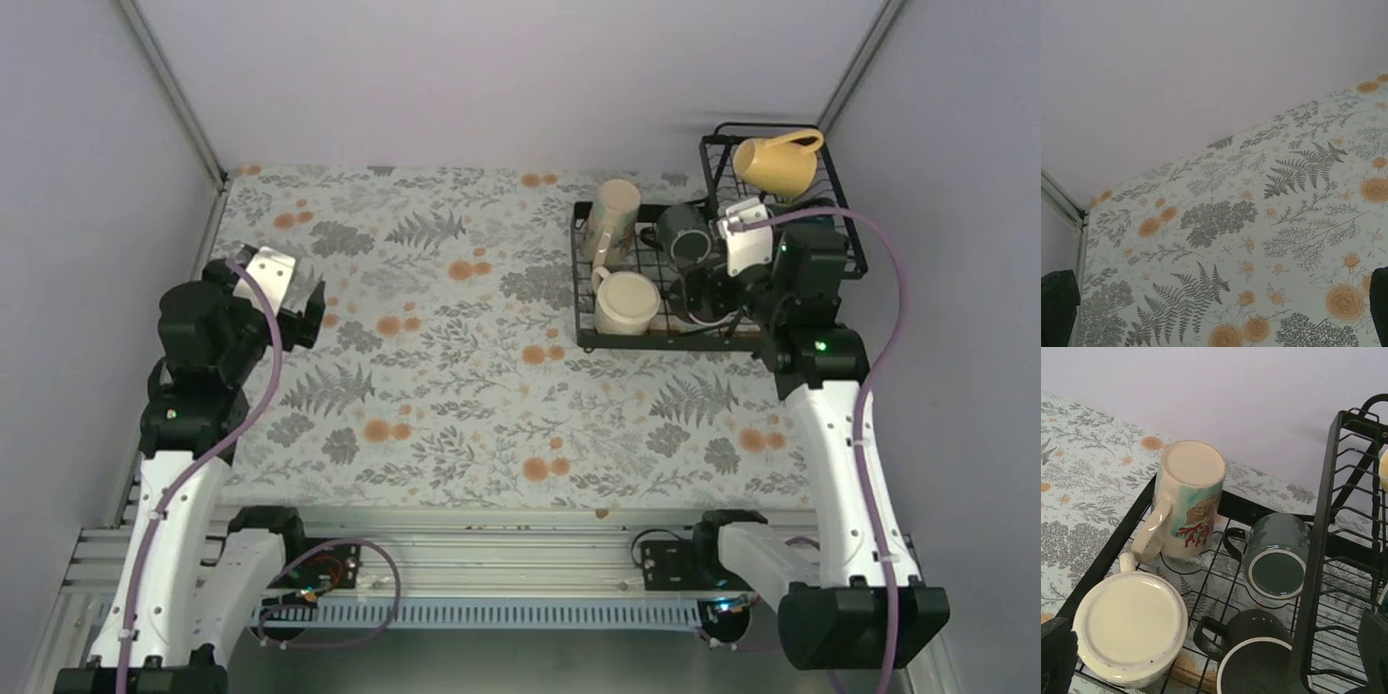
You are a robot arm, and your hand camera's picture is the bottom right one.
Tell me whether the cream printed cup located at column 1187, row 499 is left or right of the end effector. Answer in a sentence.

Relative to the gripper, the cream printed cup located at column 1187, row 499 is on the left.

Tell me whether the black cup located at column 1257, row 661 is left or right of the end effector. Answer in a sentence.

Relative to the gripper, the black cup located at column 1257, row 661 is on the right.

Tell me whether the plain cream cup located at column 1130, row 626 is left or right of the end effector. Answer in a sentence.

Relative to the gripper, the plain cream cup located at column 1130, row 626 is on the left.

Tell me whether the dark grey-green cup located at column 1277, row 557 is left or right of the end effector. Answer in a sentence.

Relative to the gripper, the dark grey-green cup located at column 1277, row 557 is on the right.

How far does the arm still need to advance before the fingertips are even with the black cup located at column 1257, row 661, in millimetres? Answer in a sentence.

Only counting the approach direction, the black cup located at column 1257, row 661 is forward of the fingertip plane by 120 millimetres.

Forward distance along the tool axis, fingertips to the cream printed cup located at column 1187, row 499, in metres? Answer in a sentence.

Along the tool axis, the cream printed cup located at column 1187, row 499 sits beyond the tool tip by 0.245 metres.

